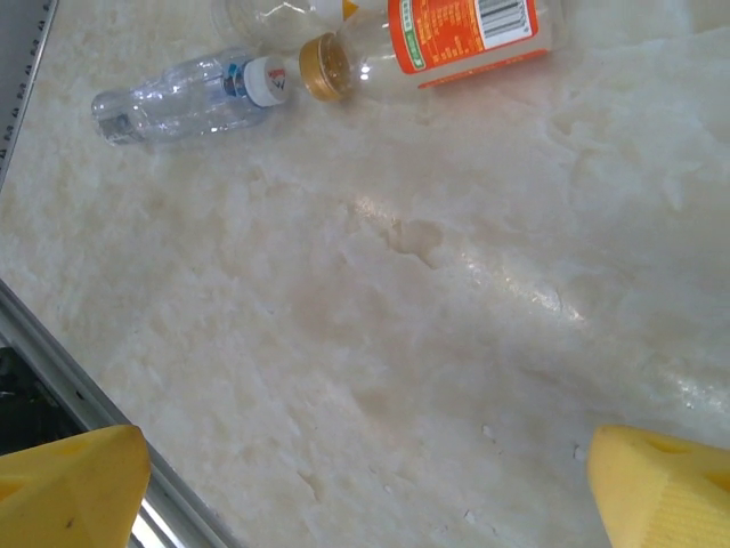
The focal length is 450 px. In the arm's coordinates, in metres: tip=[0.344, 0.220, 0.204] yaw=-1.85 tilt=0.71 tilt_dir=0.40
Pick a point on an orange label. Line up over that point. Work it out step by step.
Orange label: at (435, 33)
Spot straight below the gripper: (519, 362)
Error right in the picture ≈ -0.028 m
Error up in the picture ≈ 0.177 m
Picture right, in the arm's axes = (cos(yaw), sin(yaw)) = (cos(-1.85), sin(-1.85)) = (-0.276, -0.961)
Picture up, in the arm's axes = (-sin(yaw), cos(yaw)) = (0.961, -0.276)
Move = error right × picture right + error up × picture up = -0.028 × (-0.276, -0.961) + 0.177 × (0.961, -0.276) = (0.178, -0.022) m
Target = tip + move = (0.344, 0.220) + (0.178, -0.022) = (0.522, 0.198) m
Length of the move = √(0.178² + (-0.022)²) = 0.179 m
Lined up before moving (within 0.02 m)? 0.179 ≥ 0.02, so no
